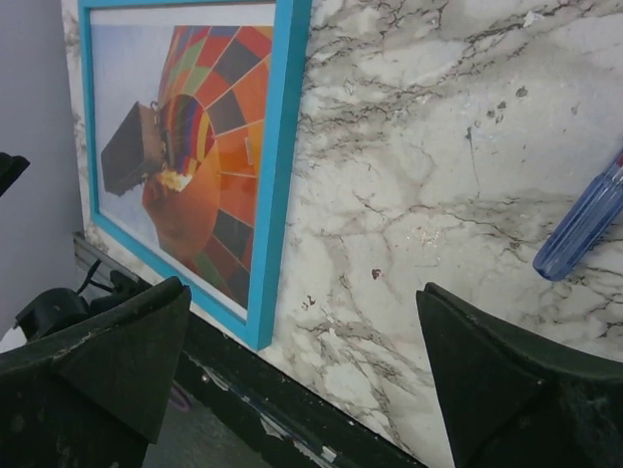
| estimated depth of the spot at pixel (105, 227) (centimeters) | 62.2 |
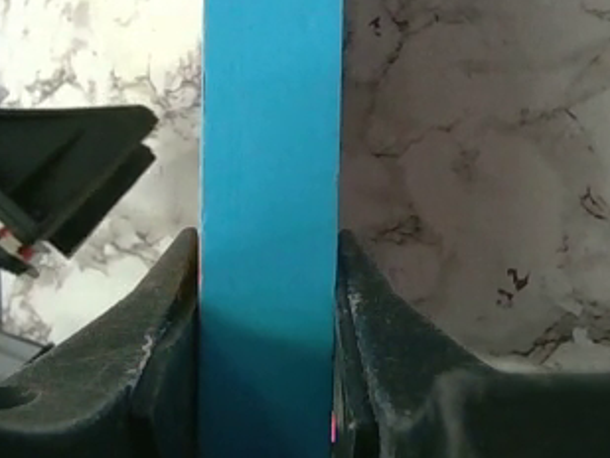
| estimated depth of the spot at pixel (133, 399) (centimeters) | 7.7 |
